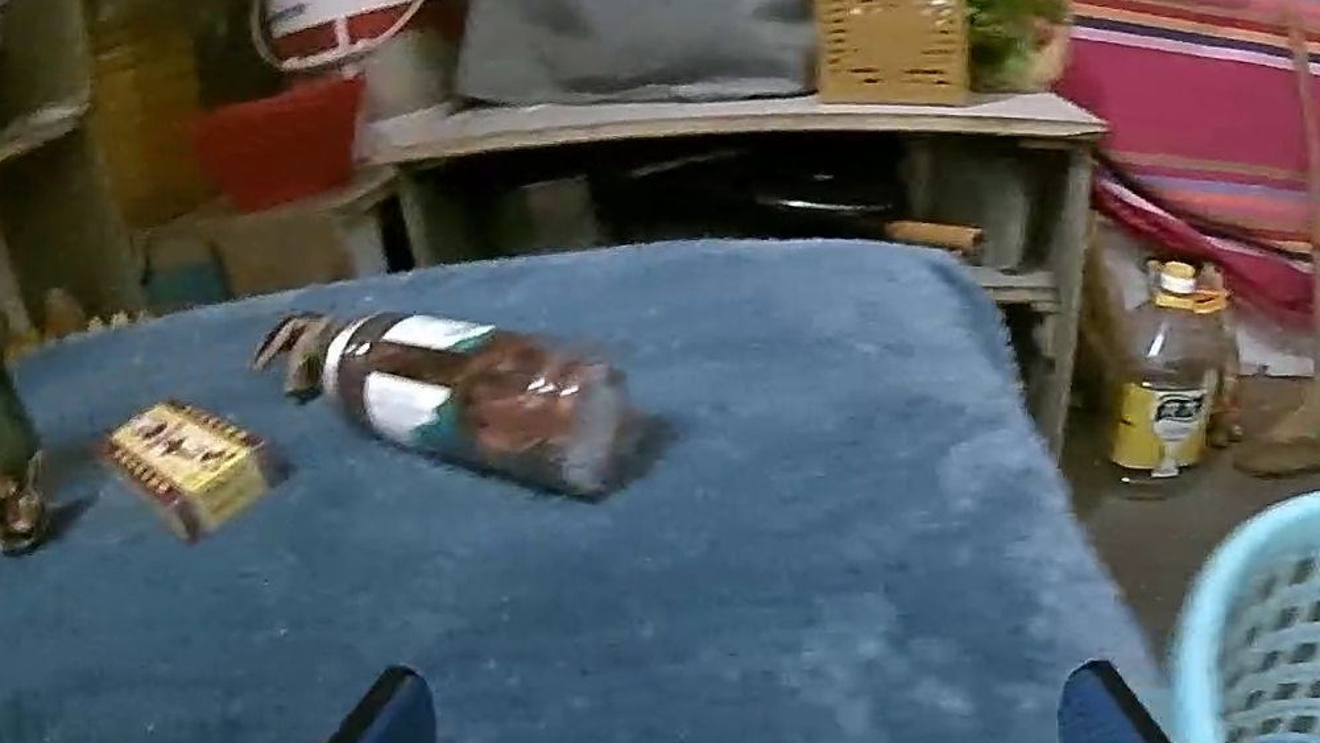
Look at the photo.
Relative to the plastic bottle at pixel (1170,389), is the camera's pointing error a leftward one?
=> yes
If depth keying removed only the more distant of the plastic bottle at pixel (1170,389) and the jar, would the jar disappear from the picture?
=> no
For the jar and the plastic bottle at pixel (1170,389) to be equally far from the camera by moving only the jar, should the jar go away from the camera or toward the camera?
=> away from the camera
If a tool must reach the plastic bottle at pixel (1170,389) from the side facing the jar, is that right or left, from the camera's view?
=> left
